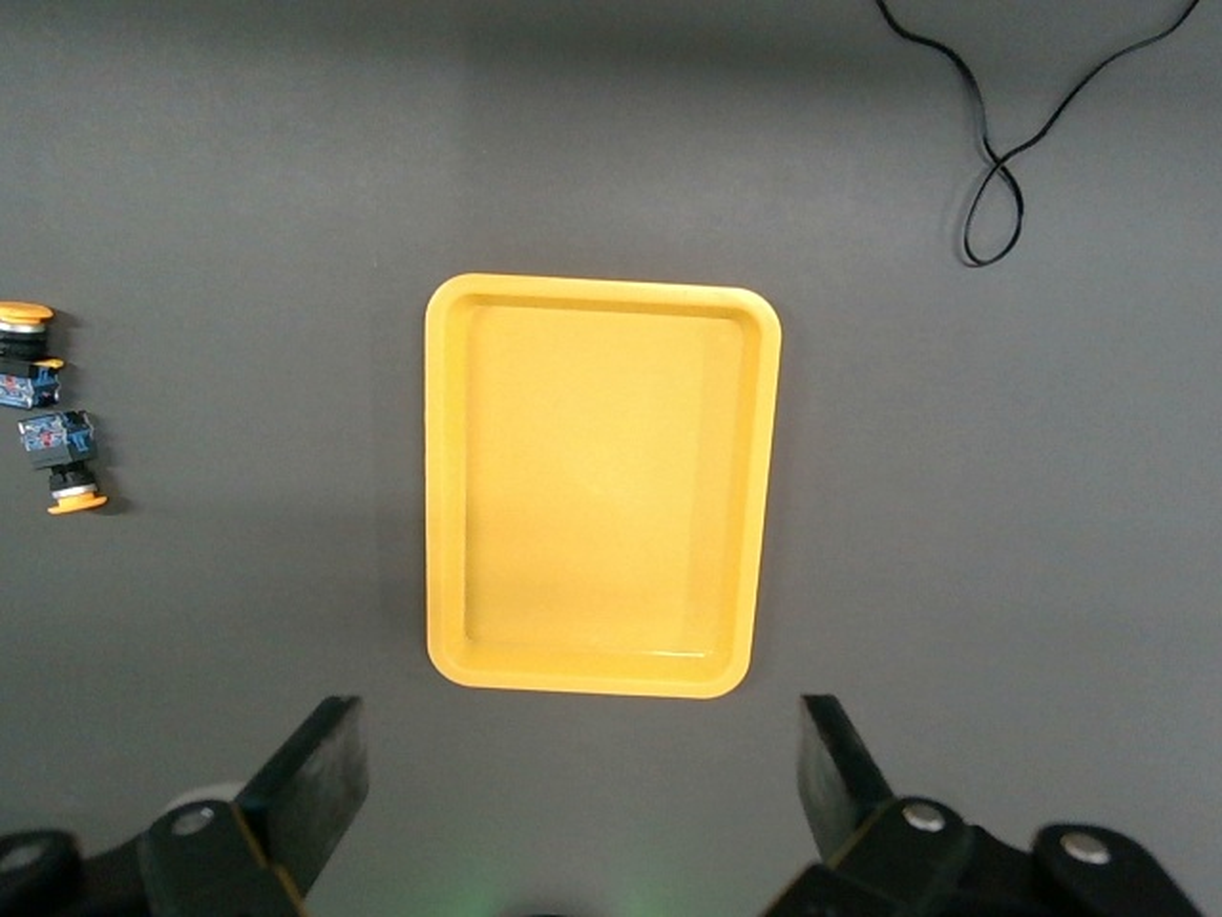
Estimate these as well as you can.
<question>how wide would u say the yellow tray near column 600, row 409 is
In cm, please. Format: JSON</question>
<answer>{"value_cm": 26.5}</answer>
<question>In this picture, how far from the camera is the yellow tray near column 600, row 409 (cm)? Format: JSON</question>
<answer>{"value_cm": 58.9}</answer>
